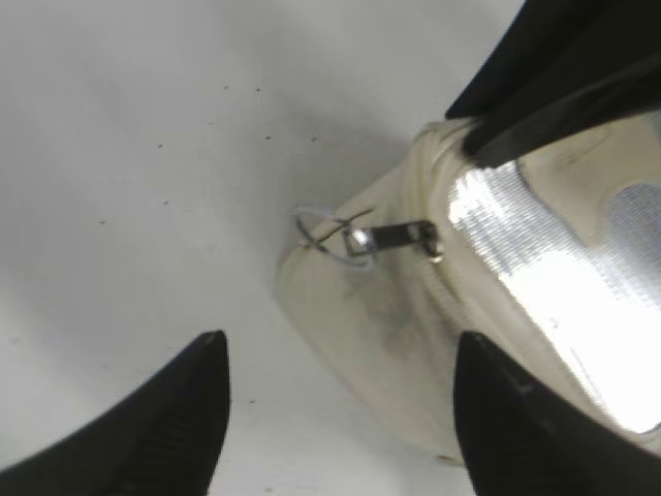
| estimated depth of the bag at (414, 341) | 7.6 inches |
| depth of the worktop at (155, 124) | 11.0 inches |
| pixel (358, 326) or pixel (549, 126) farther away | Pixel (358, 326) |
| which farther pixel (219, 195) or pixel (641, 211) | Pixel (219, 195) |
| est. distance the bag at (414, 341) to the worktop at (155, 124) | 7.2 inches |
| depth reading for pixel (317, 304) | 10.4 inches |
